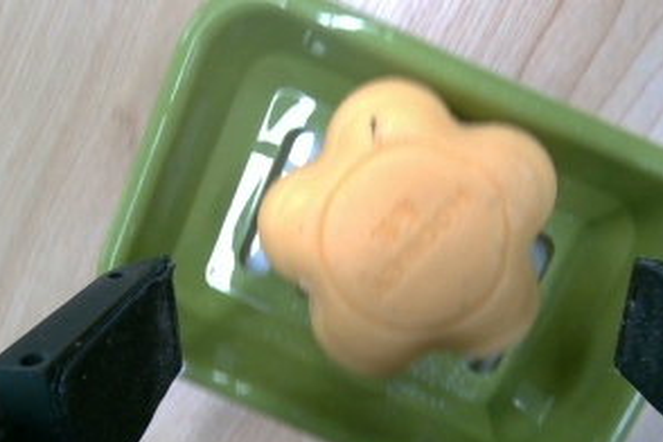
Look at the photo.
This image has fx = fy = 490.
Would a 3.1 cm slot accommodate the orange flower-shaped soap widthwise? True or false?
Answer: false
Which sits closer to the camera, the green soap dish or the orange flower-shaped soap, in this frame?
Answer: the orange flower-shaped soap
